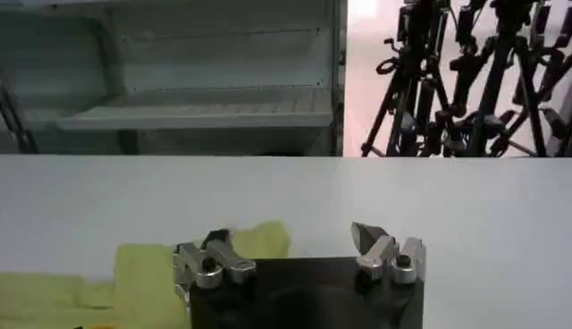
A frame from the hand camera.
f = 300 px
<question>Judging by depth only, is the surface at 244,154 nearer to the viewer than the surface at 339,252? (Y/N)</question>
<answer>N</answer>
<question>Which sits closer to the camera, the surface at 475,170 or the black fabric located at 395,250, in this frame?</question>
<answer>I'd need a view that shows the black fabric, and this one doesn't.</answer>
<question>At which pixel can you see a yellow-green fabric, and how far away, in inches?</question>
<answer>153,269, 9.5 in</answer>
